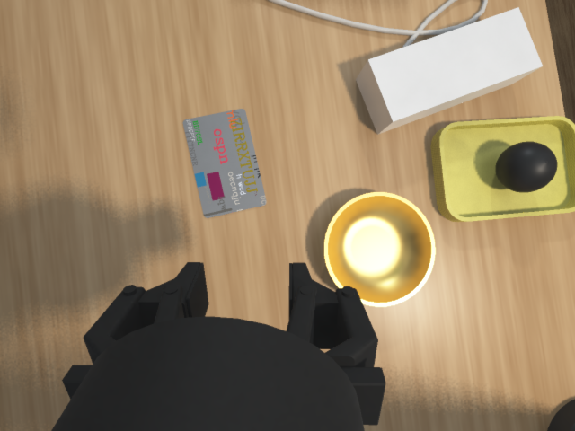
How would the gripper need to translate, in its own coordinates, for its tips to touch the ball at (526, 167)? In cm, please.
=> right 20.5 / up 0.7 / forward 14.0
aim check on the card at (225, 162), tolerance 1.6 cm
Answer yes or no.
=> No
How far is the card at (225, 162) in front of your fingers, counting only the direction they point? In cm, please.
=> 15.8
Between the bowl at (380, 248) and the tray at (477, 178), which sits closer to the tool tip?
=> bowl
